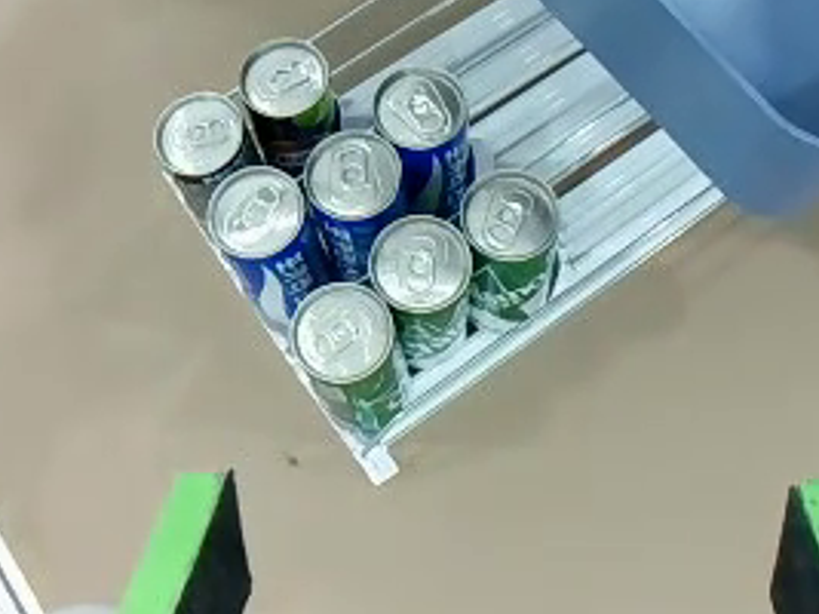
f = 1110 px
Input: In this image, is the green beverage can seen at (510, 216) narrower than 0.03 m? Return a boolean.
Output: False
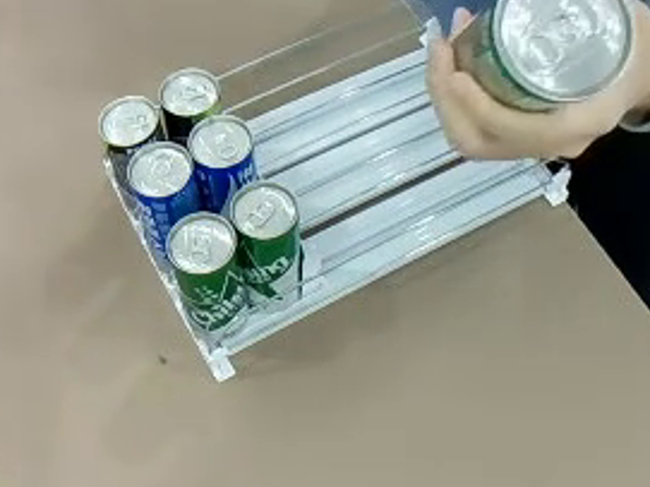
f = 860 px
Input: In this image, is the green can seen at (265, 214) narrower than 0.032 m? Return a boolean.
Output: False
